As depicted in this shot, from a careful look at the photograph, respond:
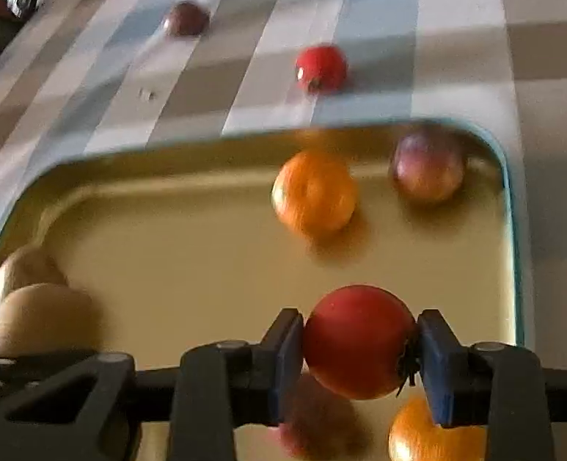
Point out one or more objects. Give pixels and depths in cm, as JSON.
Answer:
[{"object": "red tomato", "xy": [359, 342], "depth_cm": 13.0}, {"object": "tray", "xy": [174, 250], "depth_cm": 31.0}]

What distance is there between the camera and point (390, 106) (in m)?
0.325

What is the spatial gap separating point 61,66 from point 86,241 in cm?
28.0

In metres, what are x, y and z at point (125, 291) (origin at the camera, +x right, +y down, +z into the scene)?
(-0.091, 0.035, 0.306)

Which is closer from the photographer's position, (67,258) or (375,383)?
(375,383)

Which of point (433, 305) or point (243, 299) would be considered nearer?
point (433, 305)

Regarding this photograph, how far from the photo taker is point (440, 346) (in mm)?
105

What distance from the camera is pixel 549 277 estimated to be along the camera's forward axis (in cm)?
22.5

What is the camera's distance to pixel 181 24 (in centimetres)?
44.4

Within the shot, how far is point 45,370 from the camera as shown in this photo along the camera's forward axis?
0.173 m

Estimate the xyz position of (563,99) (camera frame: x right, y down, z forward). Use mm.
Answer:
(161, -75, 281)

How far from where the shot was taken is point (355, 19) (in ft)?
1.296

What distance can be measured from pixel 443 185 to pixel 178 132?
0.204 m

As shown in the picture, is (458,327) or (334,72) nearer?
(458,327)

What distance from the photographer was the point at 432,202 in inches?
10.56

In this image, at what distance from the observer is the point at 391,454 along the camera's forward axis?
187mm

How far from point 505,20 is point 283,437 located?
0.999 feet

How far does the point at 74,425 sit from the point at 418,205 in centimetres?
22.8
